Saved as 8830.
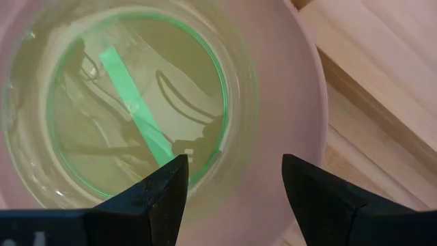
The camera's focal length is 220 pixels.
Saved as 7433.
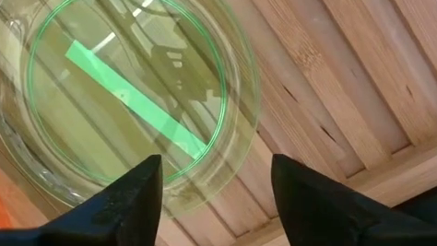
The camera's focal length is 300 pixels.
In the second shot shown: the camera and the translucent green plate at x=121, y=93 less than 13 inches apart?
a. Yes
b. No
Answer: a
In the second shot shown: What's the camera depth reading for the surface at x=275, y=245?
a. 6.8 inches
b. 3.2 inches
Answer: a
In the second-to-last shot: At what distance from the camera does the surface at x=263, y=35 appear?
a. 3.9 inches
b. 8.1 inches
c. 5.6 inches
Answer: c
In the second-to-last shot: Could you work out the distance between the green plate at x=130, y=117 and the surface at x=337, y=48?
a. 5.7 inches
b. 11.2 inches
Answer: a
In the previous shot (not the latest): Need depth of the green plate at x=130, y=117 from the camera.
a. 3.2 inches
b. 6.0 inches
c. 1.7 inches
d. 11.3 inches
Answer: b
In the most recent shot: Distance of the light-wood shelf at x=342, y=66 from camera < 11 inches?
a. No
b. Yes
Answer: b
